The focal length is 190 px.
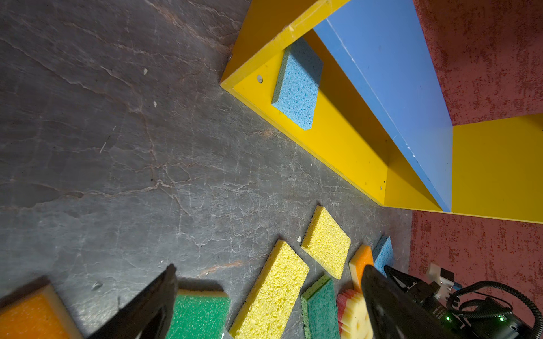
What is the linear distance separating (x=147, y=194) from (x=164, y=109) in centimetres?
8.1

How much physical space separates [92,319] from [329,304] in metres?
0.321

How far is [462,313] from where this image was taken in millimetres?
374

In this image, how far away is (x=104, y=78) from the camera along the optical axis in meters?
0.164

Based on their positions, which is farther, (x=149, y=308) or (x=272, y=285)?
(x=272, y=285)

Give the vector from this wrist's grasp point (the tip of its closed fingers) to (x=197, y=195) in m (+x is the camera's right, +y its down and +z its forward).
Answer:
(-0.079, -0.023, 0.117)

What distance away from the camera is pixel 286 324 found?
26.8 centimetres

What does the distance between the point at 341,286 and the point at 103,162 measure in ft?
1.422

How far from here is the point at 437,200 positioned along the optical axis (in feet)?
1.198

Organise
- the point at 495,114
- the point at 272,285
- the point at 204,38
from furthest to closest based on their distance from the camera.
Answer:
the point at 495,114, the point at 272,285, the point at 204,38

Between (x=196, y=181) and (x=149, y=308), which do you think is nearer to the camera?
(x=149, y=308)

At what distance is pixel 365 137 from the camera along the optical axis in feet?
1.481

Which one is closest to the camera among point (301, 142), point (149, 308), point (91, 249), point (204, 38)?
point (149, 308)

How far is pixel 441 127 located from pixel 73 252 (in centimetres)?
55.9

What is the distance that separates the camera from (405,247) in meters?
0.650

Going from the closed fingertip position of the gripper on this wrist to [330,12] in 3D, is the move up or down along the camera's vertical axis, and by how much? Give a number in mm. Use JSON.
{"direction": "up", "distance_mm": 146}

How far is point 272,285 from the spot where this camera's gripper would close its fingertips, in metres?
0.187

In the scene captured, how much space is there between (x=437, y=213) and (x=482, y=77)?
435mm

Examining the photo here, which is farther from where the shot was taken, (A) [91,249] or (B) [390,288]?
(A) [91,249]

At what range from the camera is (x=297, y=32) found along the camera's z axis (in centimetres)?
14.2

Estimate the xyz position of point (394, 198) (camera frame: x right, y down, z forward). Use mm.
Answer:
(325, 74, 497)

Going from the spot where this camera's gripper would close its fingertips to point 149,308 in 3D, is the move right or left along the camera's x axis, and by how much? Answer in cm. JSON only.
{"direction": "left", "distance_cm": 4.5}

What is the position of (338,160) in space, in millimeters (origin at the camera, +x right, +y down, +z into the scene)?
(134, -15, 374)

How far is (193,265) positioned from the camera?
20.6 cm

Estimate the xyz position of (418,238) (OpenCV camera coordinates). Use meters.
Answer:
(0.563, 0.245, 0.718)

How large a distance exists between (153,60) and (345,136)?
341mm

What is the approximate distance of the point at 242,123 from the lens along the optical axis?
0.827 feet
